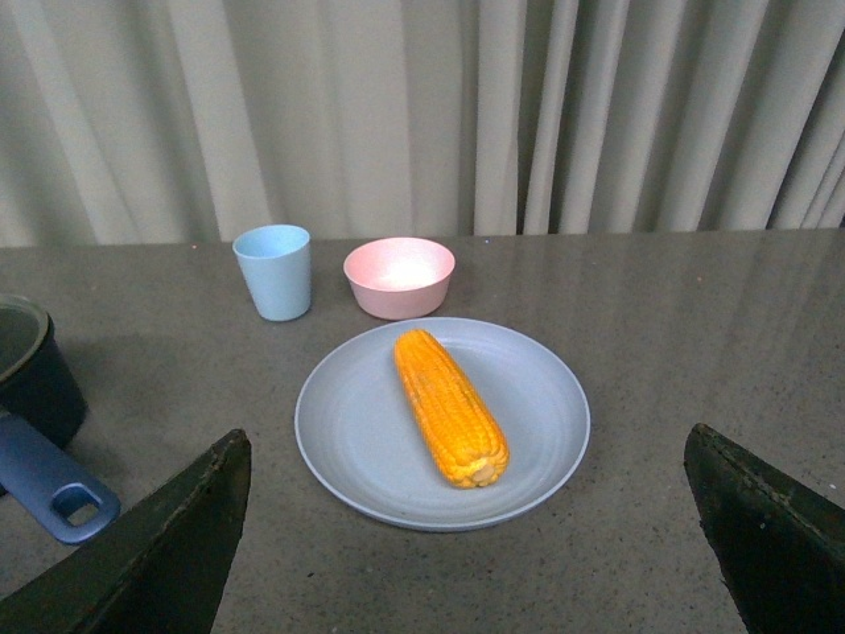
**Question:** so where's the pale blue cup relative to the camera? x, y, z please, in millimeters, axes x right, y down, z forward.
**Answer:** -159, -85, 560

**Question:** Estimate the offset from the camera to the corn in millimeters, expressed along x right, y down, z forward.
**Answer:** 28, 77, 349

